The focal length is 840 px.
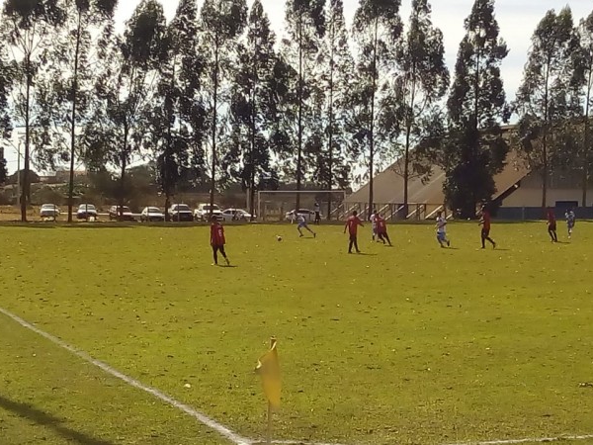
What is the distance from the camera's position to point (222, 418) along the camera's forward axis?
8.37 meters

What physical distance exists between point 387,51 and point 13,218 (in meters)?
36.5

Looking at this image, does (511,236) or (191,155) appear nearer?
(511,236)

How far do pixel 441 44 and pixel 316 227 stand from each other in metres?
30.8

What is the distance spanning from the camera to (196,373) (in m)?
10.5

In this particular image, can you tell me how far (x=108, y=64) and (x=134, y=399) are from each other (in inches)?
2626

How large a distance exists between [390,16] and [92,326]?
222ft

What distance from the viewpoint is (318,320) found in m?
15.0

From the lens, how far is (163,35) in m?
73.4

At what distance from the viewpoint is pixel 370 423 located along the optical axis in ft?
27.0

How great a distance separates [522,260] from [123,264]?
42.8ft

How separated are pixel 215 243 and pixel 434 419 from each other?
1893cm

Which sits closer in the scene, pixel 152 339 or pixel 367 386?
pixel 367 386

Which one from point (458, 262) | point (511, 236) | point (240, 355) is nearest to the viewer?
point (240, 355)

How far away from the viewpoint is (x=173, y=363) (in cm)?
1111

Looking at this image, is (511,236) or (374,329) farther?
(511,236)

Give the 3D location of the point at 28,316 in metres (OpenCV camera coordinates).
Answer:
(-4.86, 1.71, 15.31)

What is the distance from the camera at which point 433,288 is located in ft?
65.6

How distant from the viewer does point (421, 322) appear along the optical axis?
577 inches

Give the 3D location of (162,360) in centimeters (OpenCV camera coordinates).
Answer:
(-180, 185, 1131)

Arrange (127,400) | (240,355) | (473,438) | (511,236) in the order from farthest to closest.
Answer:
(511,236) → (240,355) → (127,400) → (473,438)

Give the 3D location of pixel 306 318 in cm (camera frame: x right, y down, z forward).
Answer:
(19, 175, 1526)

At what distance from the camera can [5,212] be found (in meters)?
79.4
